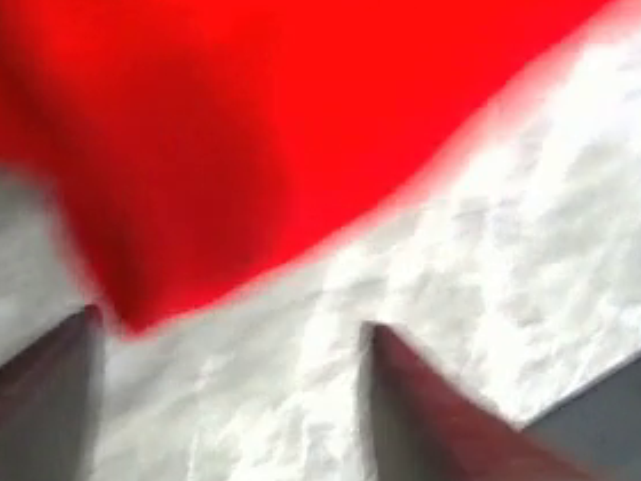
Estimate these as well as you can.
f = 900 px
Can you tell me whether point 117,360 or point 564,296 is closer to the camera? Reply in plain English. point 117,360
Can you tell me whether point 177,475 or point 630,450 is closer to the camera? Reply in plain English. point 177,475
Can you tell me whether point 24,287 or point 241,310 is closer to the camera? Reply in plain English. point 24,287
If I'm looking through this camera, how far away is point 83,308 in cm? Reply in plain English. The depth is 20.8 centimeters.
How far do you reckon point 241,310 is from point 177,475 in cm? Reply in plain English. Roughly 5.2 centimeters in a straight line.
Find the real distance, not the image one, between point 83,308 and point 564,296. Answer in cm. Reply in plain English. I'd say 20.5 centimeters.
